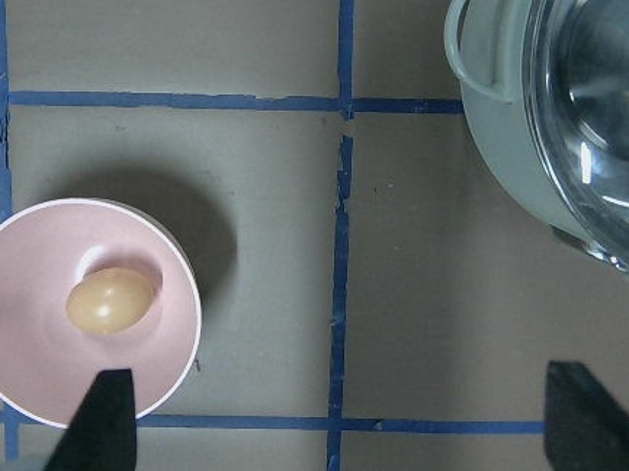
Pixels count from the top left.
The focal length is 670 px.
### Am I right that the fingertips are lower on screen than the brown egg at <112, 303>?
Yes.

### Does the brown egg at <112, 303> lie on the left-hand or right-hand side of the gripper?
For the brown egg at <112, 303>, it's left.

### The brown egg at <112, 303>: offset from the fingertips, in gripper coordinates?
Move 5.0 in to the left, 3.2 in down and 10.9 in forward.

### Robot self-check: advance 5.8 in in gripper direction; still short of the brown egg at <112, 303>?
Yes

